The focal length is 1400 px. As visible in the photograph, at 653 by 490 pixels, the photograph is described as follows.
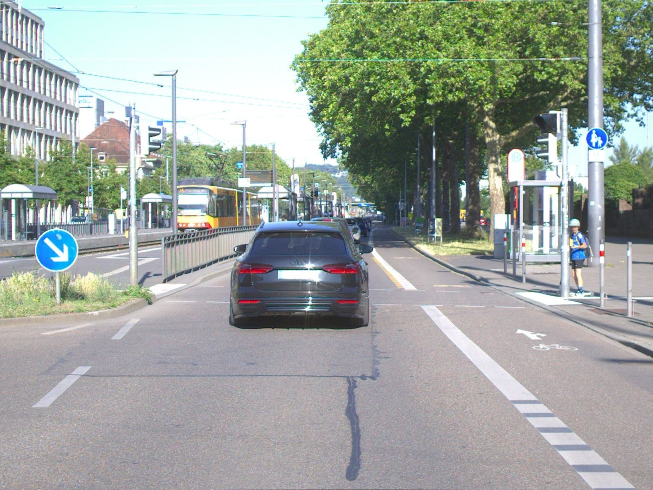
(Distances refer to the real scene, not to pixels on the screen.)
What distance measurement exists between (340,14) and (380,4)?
9.55 m

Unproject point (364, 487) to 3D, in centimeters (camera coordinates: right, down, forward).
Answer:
(22, 139, 809)

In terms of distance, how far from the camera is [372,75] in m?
54.9

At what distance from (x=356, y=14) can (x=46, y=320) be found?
44.4 meters

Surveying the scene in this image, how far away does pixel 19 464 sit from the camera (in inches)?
343

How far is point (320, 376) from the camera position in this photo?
44.6 ft

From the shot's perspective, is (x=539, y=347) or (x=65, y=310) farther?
(x=65, y=310)

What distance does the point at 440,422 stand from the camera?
10714 millimetres

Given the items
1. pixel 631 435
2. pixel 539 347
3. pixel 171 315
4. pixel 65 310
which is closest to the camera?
pixel 631 435

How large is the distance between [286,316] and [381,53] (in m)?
36.1

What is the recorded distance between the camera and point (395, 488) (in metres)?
8.10

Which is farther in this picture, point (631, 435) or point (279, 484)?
point (631, 435)

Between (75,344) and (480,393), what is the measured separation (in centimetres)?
598

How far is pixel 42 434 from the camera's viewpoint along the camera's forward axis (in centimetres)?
1001

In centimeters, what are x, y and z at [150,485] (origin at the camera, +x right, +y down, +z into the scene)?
(-102, 139, 815)

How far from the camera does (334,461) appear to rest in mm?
9015

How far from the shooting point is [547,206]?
142 feet

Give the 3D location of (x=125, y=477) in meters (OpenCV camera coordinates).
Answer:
(-1.20, 1.37, 8.33)

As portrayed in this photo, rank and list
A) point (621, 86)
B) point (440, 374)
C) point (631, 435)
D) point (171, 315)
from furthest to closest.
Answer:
point (621, 86), point (171, 315), point (440, 374), point (631, 435)

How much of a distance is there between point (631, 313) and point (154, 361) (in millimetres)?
9973

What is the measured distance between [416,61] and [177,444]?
148 feet

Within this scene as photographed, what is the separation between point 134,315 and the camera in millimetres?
20187

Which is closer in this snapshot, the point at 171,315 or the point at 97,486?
the point at 97,486
